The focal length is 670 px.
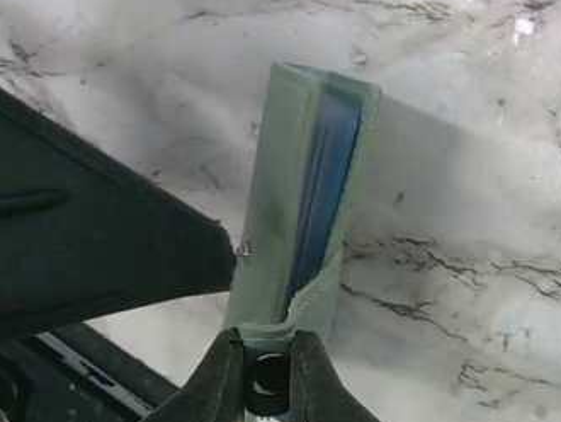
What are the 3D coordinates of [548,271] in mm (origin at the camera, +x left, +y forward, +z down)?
(-82, 199, 18)

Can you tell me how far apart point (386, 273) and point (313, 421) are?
137mm

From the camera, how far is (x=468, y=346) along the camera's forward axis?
214mm

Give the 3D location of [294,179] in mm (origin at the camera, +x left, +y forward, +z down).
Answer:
(-4, 174, -8)

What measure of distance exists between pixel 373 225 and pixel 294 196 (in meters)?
0.062

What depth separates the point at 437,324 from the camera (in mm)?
219

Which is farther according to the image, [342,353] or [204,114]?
[204,114]

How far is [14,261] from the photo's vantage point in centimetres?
12.3

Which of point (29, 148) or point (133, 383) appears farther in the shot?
point (133, 383)

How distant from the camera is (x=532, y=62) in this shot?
197 mm

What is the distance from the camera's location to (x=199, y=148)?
0.260 metres

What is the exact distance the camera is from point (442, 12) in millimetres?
209

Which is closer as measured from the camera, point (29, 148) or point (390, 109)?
point (29, 148)

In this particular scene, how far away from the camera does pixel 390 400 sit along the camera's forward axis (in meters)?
0.230

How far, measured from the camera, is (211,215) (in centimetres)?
26.0

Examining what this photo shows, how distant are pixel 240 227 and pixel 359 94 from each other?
8.6 centimetres
